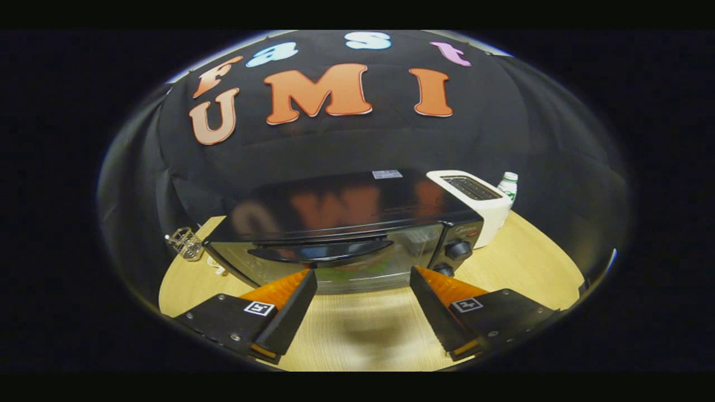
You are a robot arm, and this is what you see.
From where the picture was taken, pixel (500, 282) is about 27 centimeters away.
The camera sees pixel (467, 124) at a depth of 53 centimeters.
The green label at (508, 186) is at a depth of 35 centimeters.
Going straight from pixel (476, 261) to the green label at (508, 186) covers 23 centimeters.
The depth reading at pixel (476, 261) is 34 centimeters.
